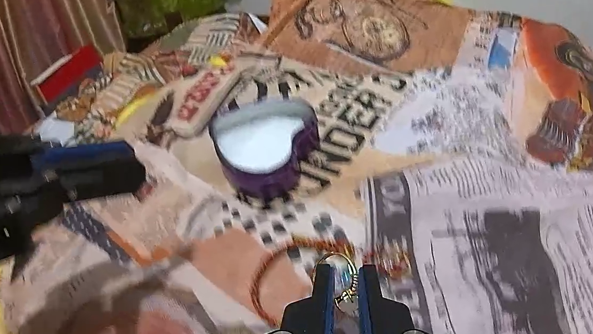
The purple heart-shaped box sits 294mm from the camera.
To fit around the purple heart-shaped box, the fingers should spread 94mm.
